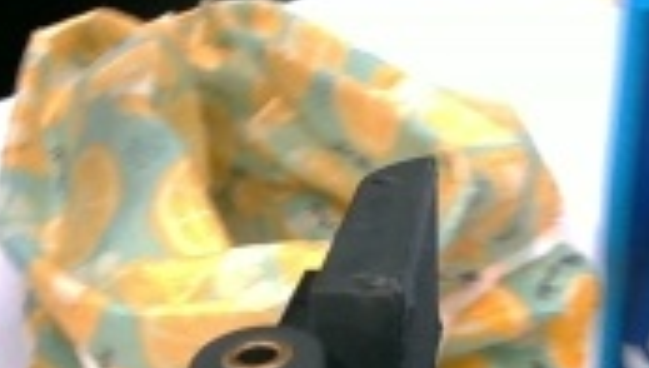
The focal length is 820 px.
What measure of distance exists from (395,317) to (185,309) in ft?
0.59

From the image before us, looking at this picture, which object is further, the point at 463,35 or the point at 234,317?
the point at 463,35

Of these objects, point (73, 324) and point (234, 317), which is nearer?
point (234, 317)

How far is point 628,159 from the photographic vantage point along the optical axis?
0.535ft

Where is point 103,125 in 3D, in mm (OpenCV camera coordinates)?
(-82, -23, 338)

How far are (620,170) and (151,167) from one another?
0.628 feet

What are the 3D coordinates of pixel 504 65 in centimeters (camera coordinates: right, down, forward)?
(11.8, -7.8, 52.4)

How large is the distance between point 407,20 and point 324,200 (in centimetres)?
21.7

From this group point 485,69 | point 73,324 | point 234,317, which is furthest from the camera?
point 485,69

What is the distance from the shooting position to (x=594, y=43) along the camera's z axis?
533 mm

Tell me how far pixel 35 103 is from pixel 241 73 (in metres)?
0.10

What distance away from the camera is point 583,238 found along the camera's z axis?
1.279 ft

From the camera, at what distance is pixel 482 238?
0.27 m

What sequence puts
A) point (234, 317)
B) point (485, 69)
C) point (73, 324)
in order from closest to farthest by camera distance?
point (234, 317)
point (73, 324)
point (485, 69)

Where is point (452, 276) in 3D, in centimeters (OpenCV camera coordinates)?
(4.5, 3.2, 28.1)

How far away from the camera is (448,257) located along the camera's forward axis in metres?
0.27

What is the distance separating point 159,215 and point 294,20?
0.17 metres

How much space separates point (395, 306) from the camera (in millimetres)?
74

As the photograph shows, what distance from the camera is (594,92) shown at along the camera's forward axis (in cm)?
48.7

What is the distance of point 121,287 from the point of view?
278mm

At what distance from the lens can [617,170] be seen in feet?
0.55

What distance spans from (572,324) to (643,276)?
0.14 meters
